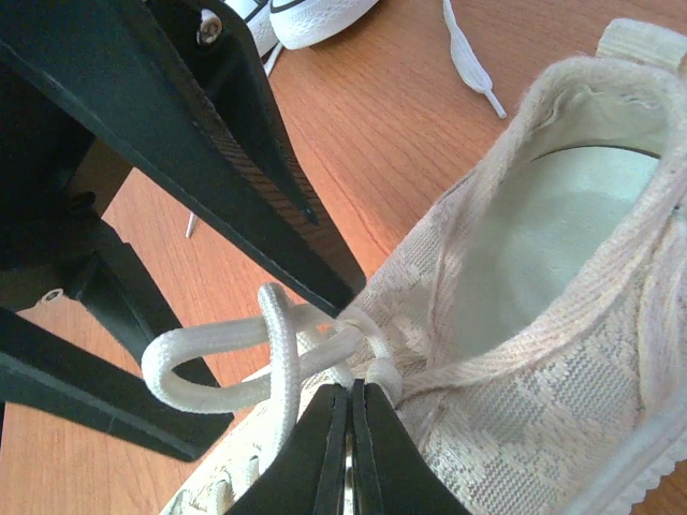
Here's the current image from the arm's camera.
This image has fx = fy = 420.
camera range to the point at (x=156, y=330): 4 inches
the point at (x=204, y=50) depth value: 4 inches
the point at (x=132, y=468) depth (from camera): 9 inches
